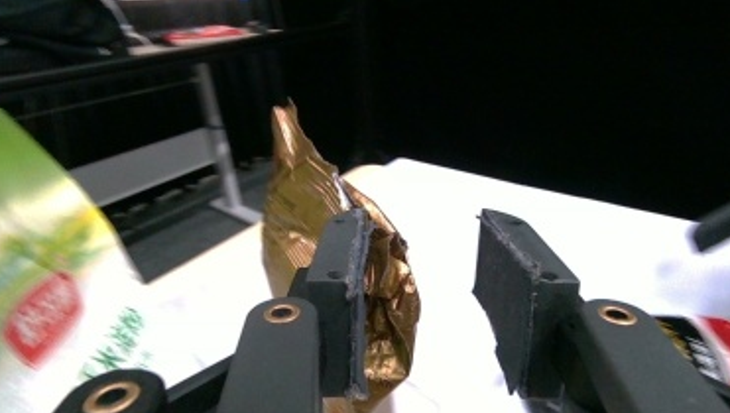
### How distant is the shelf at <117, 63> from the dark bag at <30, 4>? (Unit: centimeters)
16.6 cm

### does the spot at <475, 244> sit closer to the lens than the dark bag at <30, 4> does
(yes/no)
yes

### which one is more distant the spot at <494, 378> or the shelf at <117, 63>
the shelf at <117, 63>

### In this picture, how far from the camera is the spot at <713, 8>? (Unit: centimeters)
91.9 cm

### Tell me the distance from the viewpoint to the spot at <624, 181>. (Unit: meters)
1.172 m

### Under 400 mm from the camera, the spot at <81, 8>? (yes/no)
no

